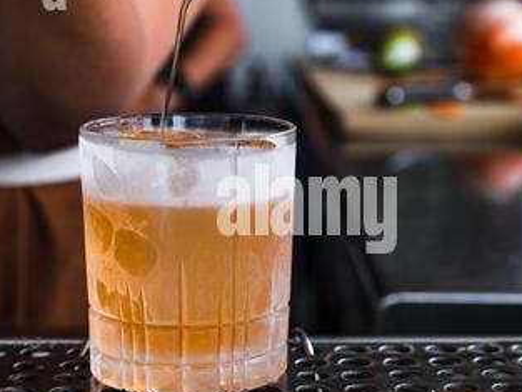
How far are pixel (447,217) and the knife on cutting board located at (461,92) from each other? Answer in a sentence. Going straight from pixel (447,217) to the knife on cutting board located at (461,92) covers 0.43 m.
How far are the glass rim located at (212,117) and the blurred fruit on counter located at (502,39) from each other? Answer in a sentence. Going straight from the glass rim located at (212,117) to the blurred fruit on counter located at (502,39) covers 0.90 m.
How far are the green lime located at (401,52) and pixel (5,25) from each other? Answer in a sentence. Going straight from the green lime located at (401,52) to pixel (5,25) covers 0.91 m.
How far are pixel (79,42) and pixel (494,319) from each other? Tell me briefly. Going straight from pixel (79,42) to pixel (494,319) covers 0.30 m.
